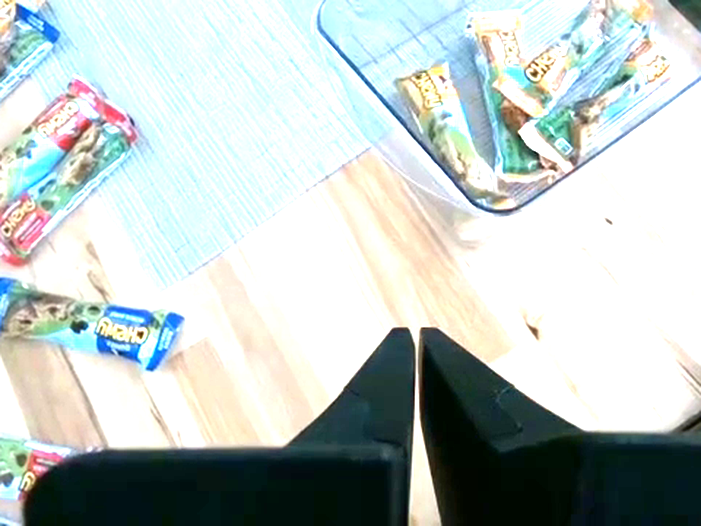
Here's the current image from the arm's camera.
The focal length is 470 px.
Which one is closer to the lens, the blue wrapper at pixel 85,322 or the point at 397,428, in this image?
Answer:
The point at 397,428
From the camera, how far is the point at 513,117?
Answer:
30.9 cm
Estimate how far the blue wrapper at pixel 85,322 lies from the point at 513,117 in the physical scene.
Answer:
31.1 cm
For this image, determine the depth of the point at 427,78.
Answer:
32.5 cm
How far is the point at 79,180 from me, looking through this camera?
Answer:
34.0 cm
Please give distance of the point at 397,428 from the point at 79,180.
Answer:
35.1 cm
